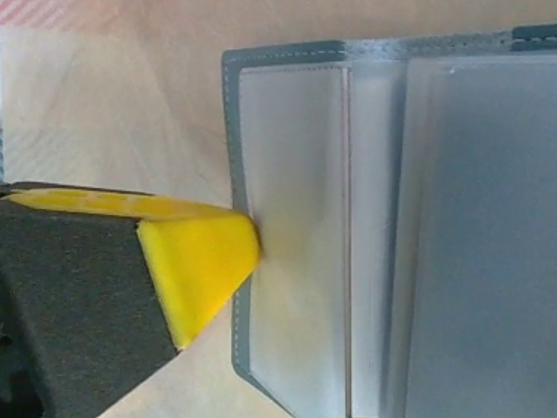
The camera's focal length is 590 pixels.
1. What's the distance to pixel 295,265 from the camera position? Roughly is fine.
164 mm.
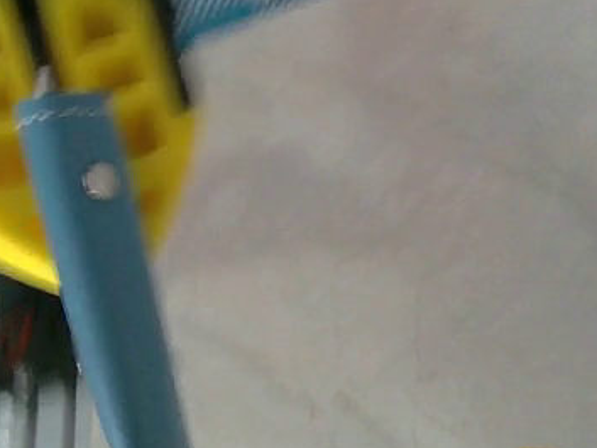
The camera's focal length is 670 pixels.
2. What's the distance to pixel 558,9 from the camera position? Roughly is fine.
557 mm.
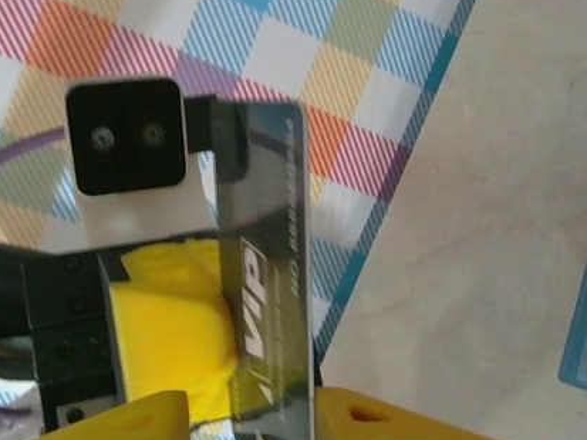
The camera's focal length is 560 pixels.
3. What's the distance to pixel 230,210 from the camera position? Roughly is fine.
126 mm.
